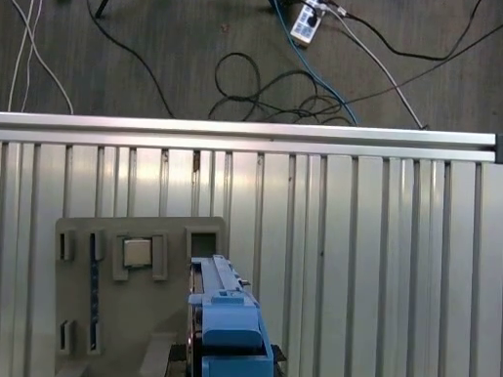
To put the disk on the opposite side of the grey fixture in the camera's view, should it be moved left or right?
Left

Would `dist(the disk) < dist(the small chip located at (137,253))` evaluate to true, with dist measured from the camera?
Yes

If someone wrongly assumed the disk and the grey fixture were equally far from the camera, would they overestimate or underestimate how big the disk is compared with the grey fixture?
Overestimate

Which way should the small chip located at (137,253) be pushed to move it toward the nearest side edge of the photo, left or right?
Left

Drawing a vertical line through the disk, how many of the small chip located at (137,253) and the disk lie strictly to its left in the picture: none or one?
One

